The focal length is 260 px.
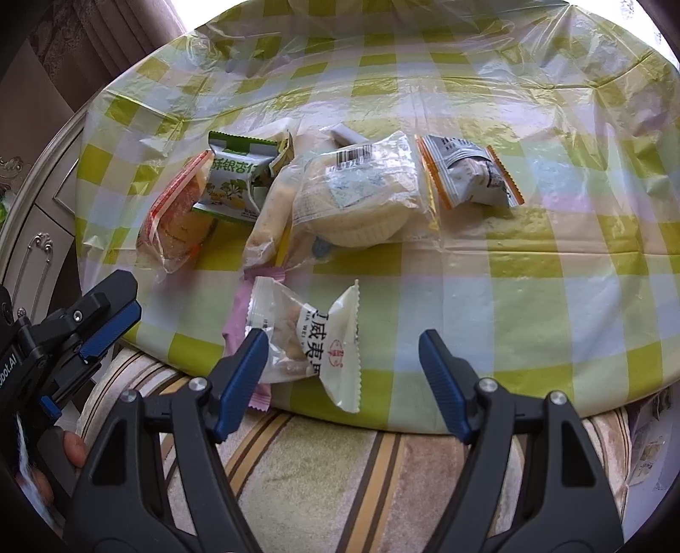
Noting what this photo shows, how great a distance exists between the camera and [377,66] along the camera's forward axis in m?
0.29

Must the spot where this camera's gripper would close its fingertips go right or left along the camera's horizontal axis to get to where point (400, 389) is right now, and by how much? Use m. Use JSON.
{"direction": "right", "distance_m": 0.029}

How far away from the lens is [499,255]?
0.14 metres

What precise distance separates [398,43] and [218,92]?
0.34 m

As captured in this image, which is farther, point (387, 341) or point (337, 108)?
point (337, 108)

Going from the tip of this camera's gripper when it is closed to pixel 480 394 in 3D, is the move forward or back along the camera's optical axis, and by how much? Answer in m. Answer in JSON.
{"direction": "back", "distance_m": 0.061}

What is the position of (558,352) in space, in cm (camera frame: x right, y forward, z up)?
(12.5, 10.8, -5.1)

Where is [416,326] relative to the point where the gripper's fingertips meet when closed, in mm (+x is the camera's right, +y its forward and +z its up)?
(39, 9, 3)

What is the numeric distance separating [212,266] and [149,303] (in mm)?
85

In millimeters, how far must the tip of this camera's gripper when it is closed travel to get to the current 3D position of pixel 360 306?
26

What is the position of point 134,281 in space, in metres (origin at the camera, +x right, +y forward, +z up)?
(-0.108, 0.102, -0.009)

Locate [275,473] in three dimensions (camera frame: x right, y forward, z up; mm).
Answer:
(-34, 96, -104)

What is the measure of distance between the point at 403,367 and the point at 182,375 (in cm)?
16.6

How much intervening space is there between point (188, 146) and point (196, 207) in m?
0.22

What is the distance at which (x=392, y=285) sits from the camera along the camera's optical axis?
0.500 feet

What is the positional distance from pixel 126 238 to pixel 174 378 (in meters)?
0.22

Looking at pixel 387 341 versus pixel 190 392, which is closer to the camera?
pixel 190 392

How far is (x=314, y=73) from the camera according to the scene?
32.5 cm

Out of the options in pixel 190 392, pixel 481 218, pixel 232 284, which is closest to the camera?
pixel 190 392

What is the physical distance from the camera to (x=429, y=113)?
217 mm

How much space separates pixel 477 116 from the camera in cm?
20.4

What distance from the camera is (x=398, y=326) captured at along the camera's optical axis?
5.55 inches

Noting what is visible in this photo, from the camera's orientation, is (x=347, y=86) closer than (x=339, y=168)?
No

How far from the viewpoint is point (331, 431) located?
124mm

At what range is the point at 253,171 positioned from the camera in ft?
0.56

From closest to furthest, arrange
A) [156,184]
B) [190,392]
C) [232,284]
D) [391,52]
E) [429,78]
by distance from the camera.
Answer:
[190,392]
[232,284]
[429,78]
[156,184]
[391,52]

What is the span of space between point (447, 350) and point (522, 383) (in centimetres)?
6.4
